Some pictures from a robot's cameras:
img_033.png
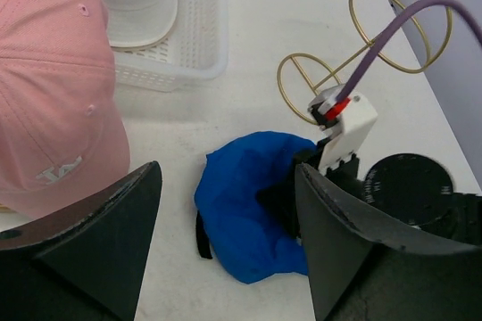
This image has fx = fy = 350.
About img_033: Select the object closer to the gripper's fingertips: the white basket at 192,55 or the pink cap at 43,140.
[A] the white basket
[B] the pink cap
B
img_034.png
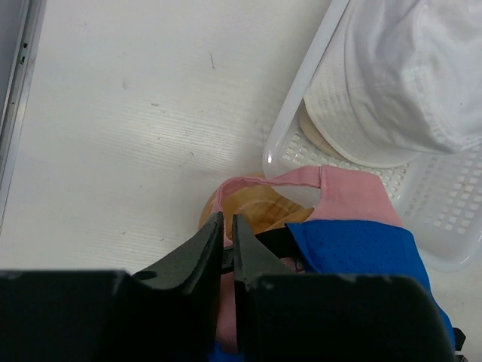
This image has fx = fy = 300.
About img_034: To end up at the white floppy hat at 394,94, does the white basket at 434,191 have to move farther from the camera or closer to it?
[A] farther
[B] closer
B
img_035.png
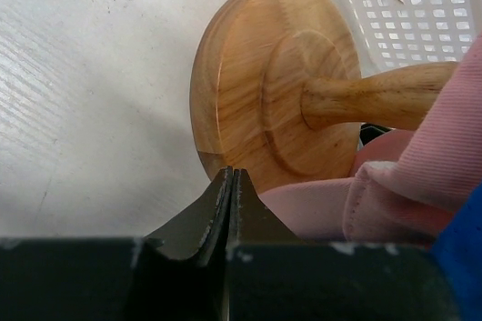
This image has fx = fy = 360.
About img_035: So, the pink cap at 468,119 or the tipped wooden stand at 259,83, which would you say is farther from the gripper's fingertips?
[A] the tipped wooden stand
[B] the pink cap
B
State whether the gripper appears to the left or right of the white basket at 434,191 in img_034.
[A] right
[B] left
B
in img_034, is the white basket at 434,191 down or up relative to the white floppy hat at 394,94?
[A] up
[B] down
B
